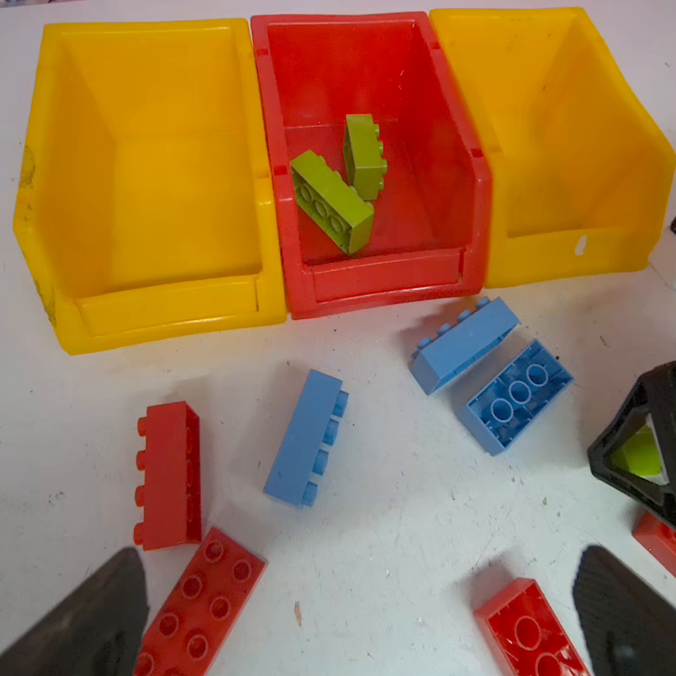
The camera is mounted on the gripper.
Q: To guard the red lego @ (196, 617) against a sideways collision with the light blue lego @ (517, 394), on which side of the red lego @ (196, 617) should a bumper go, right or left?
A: Right.
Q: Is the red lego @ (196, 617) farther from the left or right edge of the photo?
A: Right.
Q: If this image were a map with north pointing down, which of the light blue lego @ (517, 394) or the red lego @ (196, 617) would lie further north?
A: The red lego.
